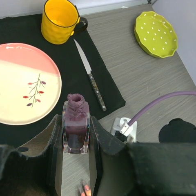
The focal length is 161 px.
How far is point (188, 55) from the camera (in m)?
0.638
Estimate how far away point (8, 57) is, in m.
0.398
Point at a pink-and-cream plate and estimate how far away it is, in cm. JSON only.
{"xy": [13, 81], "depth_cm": 38.9}
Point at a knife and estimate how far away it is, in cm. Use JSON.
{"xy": [91, 77], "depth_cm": 46.1}
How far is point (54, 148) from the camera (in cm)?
8.0
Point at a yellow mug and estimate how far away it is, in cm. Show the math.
Pixel: (59, 20)
Edges: (41, 22), (87, 22)
Size in pixels = 87 - 41 = 46 px
Actual size ≈ 12.3 cm
Distance from the camera = focal length · actual size / size in pixels = 161 · 12.3 / 46 = 43.1 cm
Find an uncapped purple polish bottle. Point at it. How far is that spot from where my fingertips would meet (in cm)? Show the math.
Where the fingertips would meet: pixel (75, 118), depth ≈ 14.9 cm
Uncapped purple polish bottle: pixel (76, 126), depth ≈ 11.4 cm
Forward = object depth - fingertip depth = 11.4 - 14.9 = -3.5 cm
Right of the fingertips ≈ 0.1 cm
Down from the fingertips ≈ 0.2 cm
Total distance = √(forward² + right² + down²) = √((-3.5)² + 0.1² + 0.2²) = 3.5 cm
